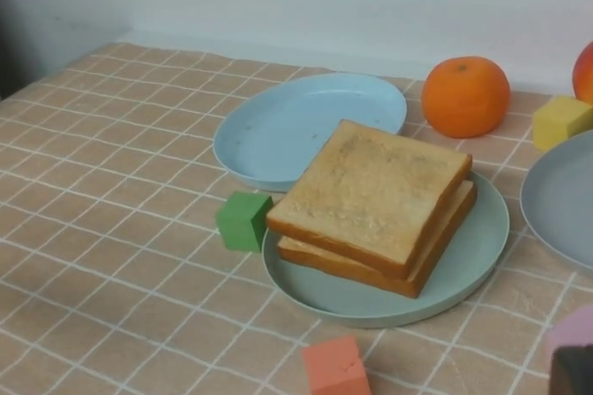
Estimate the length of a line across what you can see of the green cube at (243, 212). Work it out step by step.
True span ~ 4.8 cm
Endpoints: (234, 250), (248, 192)
Span in pixels = sqrt((248 - 234)**2 + (250 - 192)**2) = 60 px
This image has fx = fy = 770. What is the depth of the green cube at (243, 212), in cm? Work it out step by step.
Distance from the camera = focal length * true span / span in pixels = 770 * 4.8 / 60 = 61.6 cm
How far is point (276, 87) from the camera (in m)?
0.797
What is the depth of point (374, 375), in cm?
49.9
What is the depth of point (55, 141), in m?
0.854
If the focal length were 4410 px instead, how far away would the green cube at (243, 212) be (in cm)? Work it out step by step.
Distance from the camera = focal length * true span / span in pixels = 4410 * 4.8 / 60 = 352.8 cm
